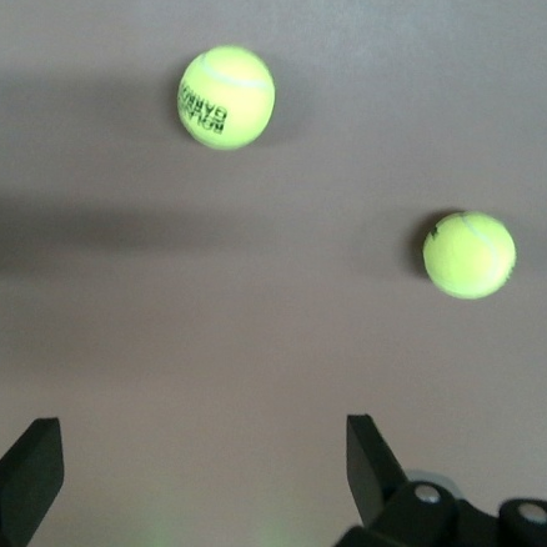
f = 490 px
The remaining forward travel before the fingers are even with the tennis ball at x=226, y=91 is 167 mm.
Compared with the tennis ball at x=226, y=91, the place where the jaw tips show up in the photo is lower.
